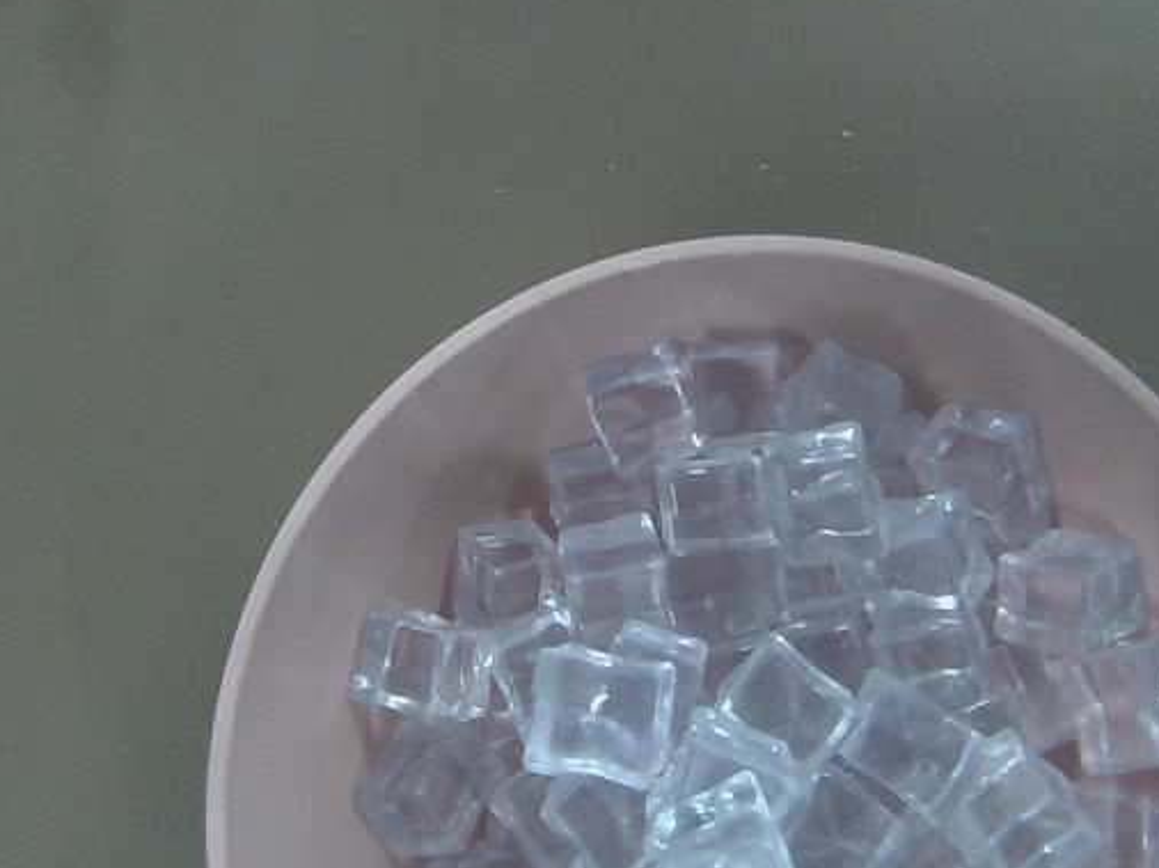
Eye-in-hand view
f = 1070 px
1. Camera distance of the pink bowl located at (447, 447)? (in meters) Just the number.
0.227
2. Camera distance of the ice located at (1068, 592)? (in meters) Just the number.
0.226
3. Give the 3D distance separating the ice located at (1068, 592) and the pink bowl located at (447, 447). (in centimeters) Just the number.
13.5
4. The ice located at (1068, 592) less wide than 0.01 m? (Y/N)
N
